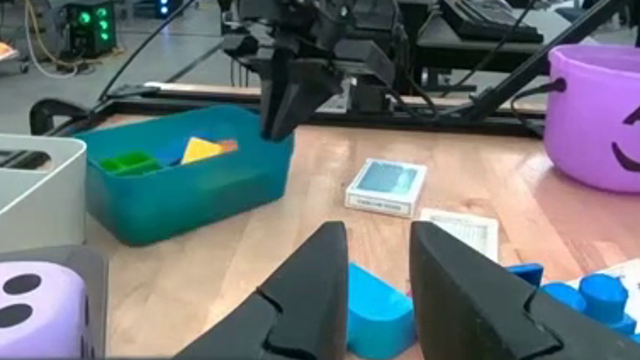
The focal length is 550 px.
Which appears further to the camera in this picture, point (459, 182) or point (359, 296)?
point (459, 182)

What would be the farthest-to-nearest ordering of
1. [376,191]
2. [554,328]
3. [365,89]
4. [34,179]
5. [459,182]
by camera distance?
[365,89] → [459,182] → [376,191] → [34,179] → [554,328]

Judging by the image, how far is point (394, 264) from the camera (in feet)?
1.47

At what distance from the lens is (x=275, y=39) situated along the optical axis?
48.8 centimetres

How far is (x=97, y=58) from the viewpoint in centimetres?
474.6

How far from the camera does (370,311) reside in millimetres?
343

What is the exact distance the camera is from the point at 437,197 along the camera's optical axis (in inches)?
22.11

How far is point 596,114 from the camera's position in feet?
1.81

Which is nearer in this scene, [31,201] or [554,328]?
[554,328]

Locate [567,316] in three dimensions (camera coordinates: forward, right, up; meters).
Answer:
(0.068, 0.030, -0.017)

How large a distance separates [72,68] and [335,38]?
4.46 metres

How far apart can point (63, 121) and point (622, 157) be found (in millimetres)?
682

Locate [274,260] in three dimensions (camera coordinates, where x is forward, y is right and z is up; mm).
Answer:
(447, -37, -64)

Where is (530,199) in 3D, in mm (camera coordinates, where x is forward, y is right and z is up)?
(562, 215, -19)

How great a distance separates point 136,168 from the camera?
1.668ft

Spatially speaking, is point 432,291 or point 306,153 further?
point 306,153

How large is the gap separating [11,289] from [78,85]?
4.04 metres

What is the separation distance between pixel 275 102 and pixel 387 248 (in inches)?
6.49

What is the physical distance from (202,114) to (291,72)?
14.5cm

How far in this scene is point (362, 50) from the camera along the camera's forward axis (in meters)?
0.45

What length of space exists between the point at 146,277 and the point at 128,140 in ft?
0.56

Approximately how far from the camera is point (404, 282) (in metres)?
0.42

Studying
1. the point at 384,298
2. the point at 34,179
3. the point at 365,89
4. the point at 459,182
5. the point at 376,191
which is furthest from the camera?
the point at 365,89
